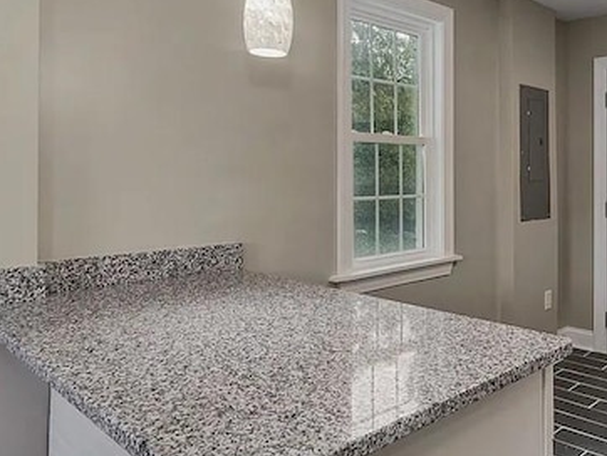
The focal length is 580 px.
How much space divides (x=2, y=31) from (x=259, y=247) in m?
1.15

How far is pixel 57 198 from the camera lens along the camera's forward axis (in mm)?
1975

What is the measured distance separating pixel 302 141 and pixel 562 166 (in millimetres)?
2471

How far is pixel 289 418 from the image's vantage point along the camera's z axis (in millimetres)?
964

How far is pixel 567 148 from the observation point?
160 inches

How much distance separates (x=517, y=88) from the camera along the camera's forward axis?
3.45 metres

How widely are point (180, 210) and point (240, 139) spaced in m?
0.37

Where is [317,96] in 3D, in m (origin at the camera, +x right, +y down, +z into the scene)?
(0.07, -0.59, 2.58)

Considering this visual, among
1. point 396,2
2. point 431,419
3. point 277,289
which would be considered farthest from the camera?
point 396,2

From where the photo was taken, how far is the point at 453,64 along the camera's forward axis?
3136mm

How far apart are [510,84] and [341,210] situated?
60.9 inches

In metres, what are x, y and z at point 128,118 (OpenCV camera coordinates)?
(-0.59, -0.38, 2.08)

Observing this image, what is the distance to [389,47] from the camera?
2.96 m

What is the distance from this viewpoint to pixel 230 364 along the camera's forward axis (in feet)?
4.05

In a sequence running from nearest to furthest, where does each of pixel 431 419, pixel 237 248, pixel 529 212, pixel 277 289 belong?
pixel 431 419 < pixel 277 289 < pixel 237 248 < pixel 529 212

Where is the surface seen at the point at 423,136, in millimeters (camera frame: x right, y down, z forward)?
(657, -499, 3091)

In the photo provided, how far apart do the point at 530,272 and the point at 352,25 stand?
200cm

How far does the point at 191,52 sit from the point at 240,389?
1.48 metres

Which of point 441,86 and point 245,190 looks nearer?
point 245,190

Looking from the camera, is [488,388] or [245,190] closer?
[488,388]

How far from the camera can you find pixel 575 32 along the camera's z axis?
3945 mm

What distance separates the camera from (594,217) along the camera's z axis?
3.95m

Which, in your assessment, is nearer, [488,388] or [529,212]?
[488,388]
